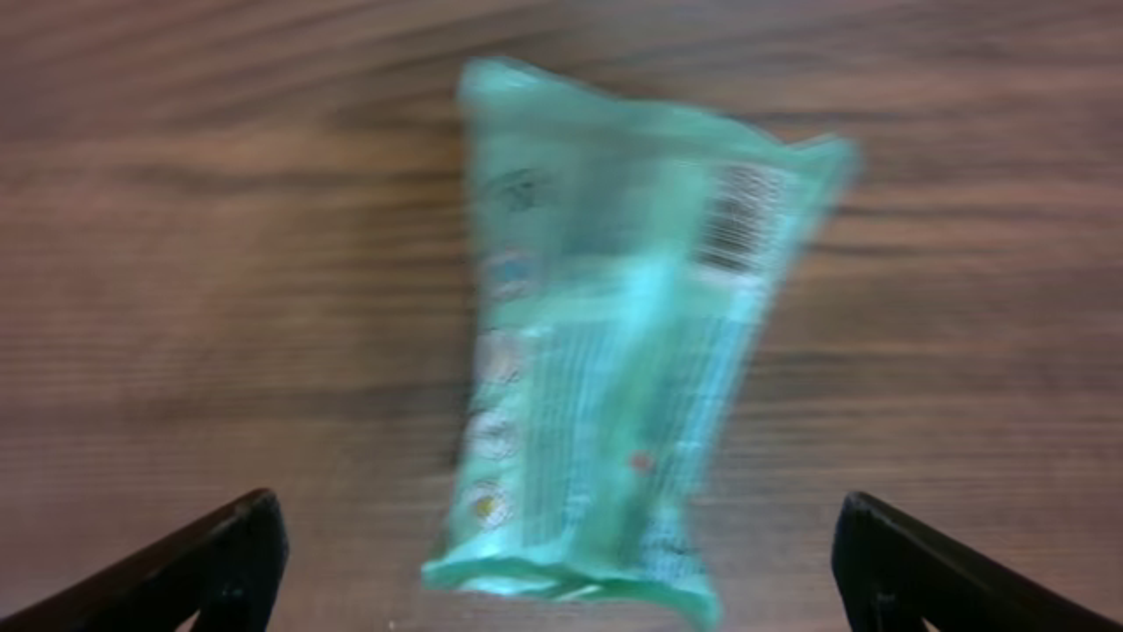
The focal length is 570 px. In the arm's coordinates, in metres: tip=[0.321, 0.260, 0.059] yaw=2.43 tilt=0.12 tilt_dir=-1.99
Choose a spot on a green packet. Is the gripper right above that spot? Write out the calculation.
Green packet: at (650, 209)
Going straight down, the gripper lands at: (562, 416)
Gap right in the image: about 0.018 m
Gap up in the image: about 0.046 m
Image right, in the arm's axes = (cos(yaw), sin(yaw)) = (cos(2.43), sin(2.43)) = (-0.757, 0.653)
Image up, in the arm's axes = (-sin(yaw), cos(yaw)) = (-0.653, -0.757)
Move = gap right * image right + gap up * image up = 0.018 * (-0.757, 0.653) + 0.046 * (-0.653, -0.757) = (-0.044, -0.023) m
New position = tip + move = (0.321, 0.260) + (-0.044, -0.023) = (0.277, 0.237) m
Length of the move = sqrt((-0.044)^2 + (-0.023)^2) = 0.050 m
Lined up (within 0.02 m)? 0.050 >= 0.02, so no
